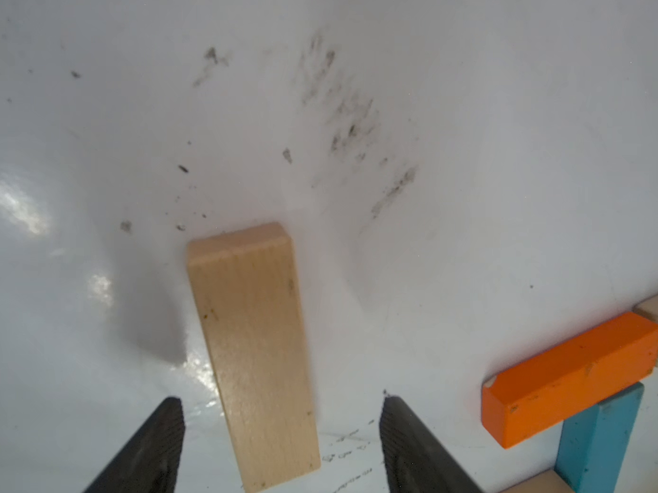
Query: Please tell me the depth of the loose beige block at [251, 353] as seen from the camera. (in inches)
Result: approx. 3.8 inches
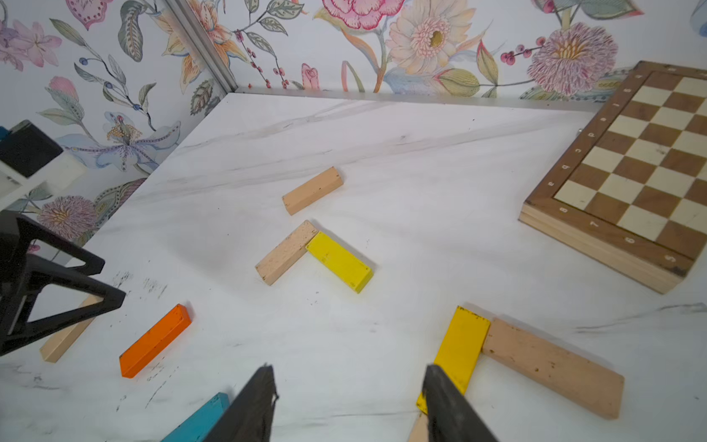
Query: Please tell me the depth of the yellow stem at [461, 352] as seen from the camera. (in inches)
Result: approx. 9.7 inches
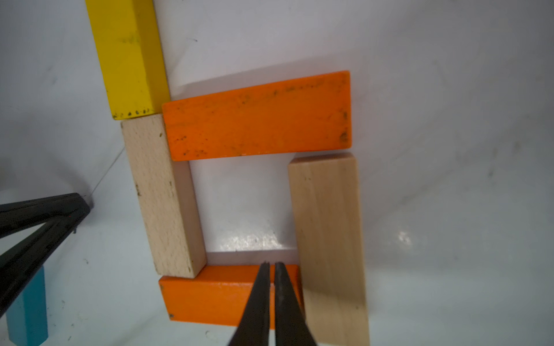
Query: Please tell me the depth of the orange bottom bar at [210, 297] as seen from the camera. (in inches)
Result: approx. 4.6 inches
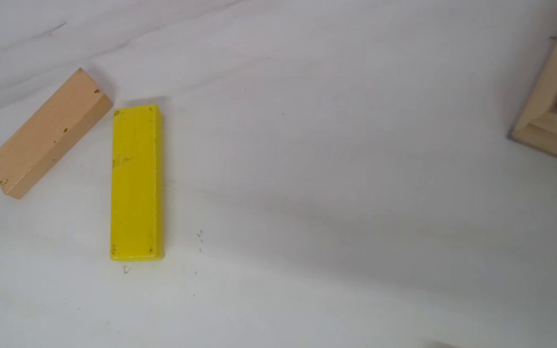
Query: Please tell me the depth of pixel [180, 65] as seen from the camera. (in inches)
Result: approx. 9.3 inches
